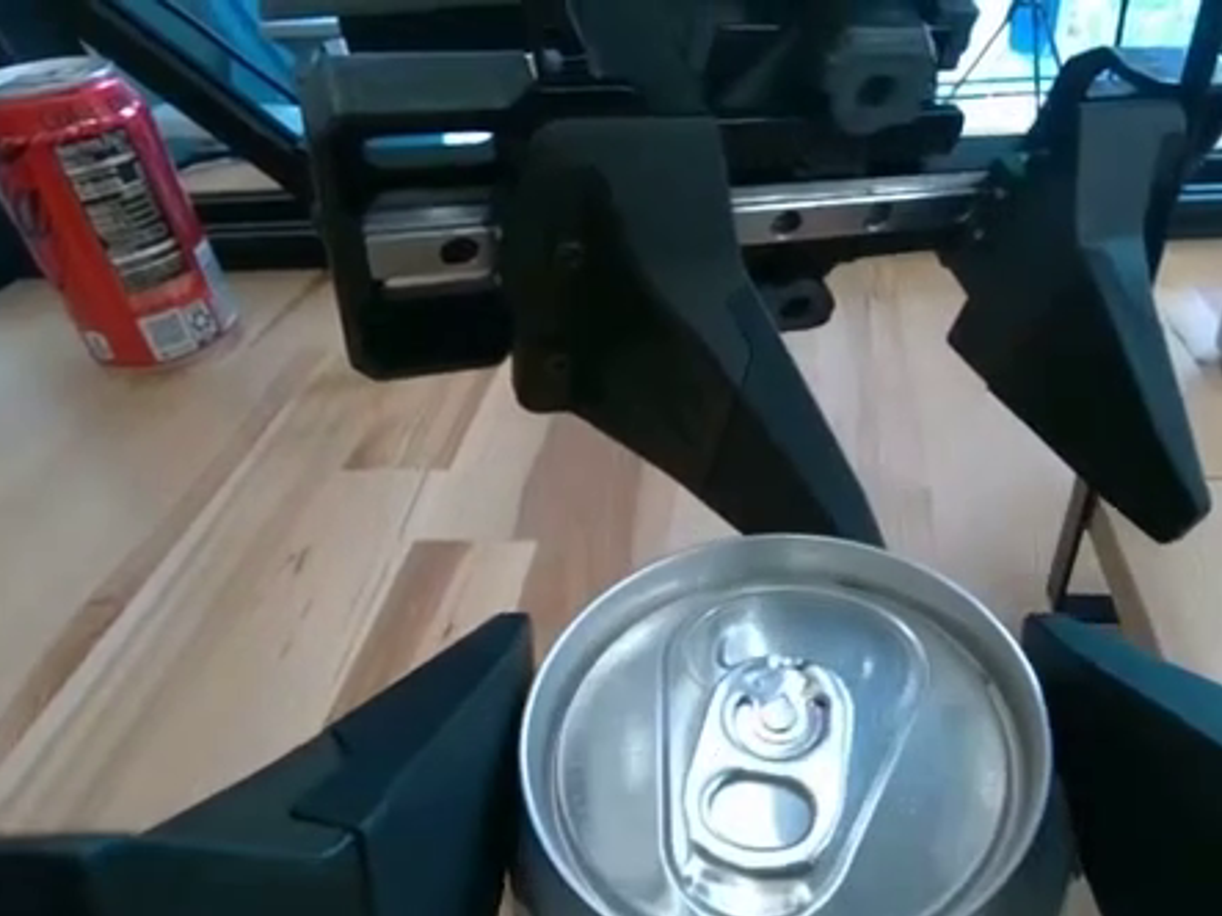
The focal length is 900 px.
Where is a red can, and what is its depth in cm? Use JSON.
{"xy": [92, 205], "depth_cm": 36.1}
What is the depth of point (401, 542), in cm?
31.0
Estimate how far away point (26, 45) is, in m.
0.438
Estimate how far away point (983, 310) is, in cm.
18.7
